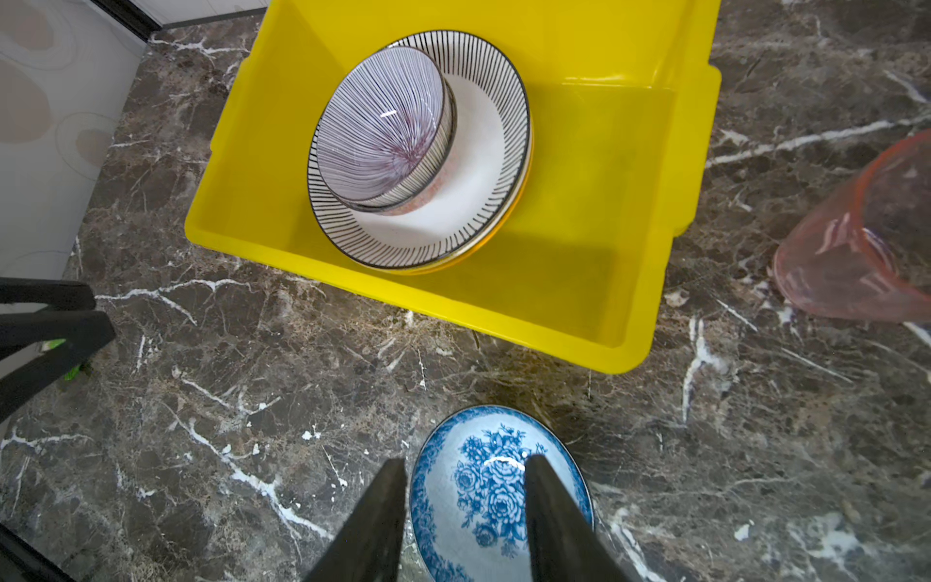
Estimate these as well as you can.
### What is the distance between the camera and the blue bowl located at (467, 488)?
253 mm

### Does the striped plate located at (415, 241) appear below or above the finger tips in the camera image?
above

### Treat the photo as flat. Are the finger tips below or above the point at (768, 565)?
above

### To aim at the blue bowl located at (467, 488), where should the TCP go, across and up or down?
right 4 mm / down 156 mm

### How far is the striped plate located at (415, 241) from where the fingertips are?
210 mm

